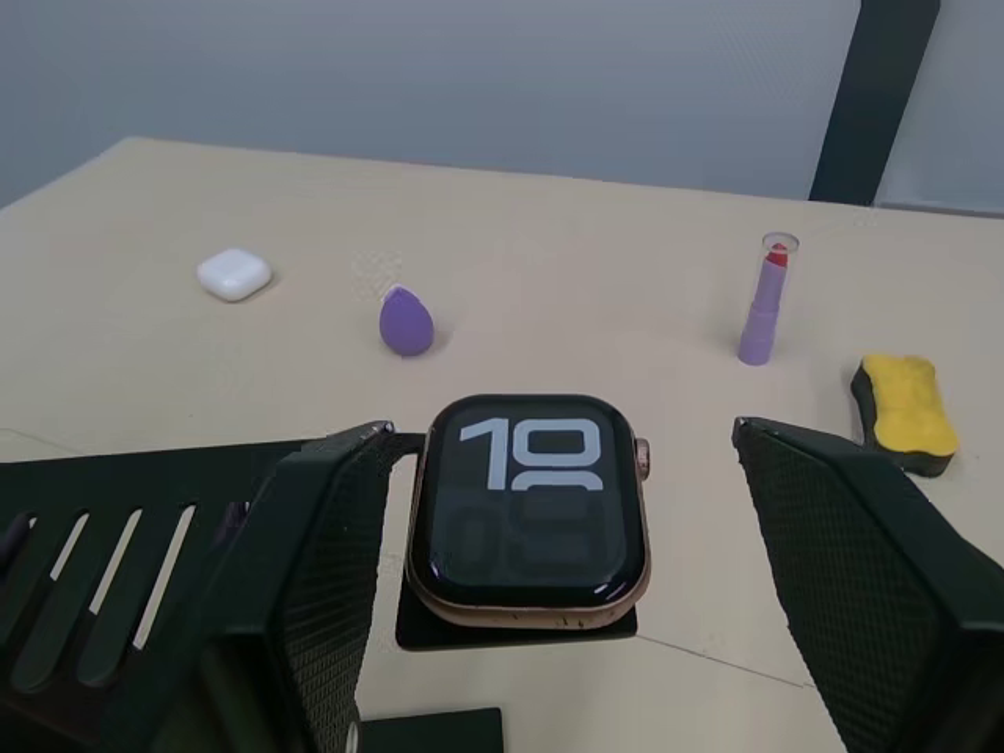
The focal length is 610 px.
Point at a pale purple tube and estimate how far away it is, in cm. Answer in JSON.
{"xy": [763, 300], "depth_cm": 35.4}
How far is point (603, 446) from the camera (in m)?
0.103
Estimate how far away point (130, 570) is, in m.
0.103
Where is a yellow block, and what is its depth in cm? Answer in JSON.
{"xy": [904, 411], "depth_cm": 32.0}
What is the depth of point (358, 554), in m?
0.079
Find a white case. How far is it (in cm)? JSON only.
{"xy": [234, 275], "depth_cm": 47.8}
